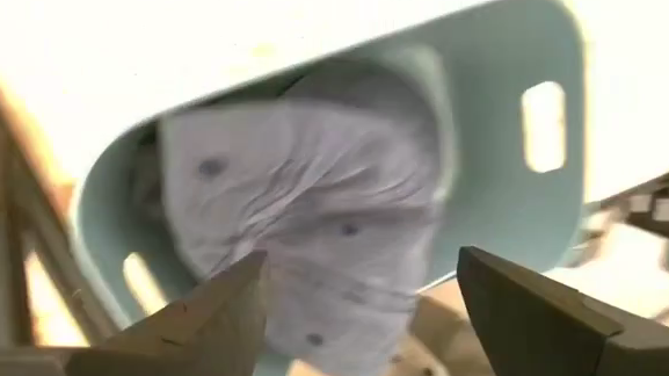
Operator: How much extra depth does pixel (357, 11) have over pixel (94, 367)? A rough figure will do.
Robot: 25 centimeters
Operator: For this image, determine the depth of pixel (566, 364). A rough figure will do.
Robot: 7 centimeters
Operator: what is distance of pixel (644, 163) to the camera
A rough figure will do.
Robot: 45 centimeters
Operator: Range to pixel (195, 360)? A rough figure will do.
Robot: 6 centimeters
